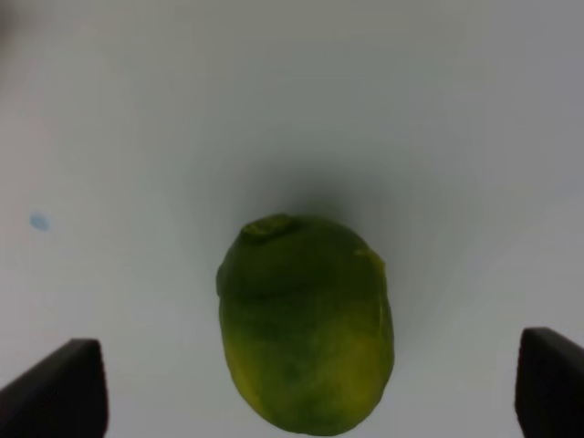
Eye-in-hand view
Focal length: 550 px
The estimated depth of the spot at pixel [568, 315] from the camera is 23.5 centimeters.
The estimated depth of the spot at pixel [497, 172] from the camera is 22.4 centimeters.
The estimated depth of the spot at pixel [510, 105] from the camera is 22.0 centimeters.
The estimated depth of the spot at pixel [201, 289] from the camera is 23.2 centimeters.
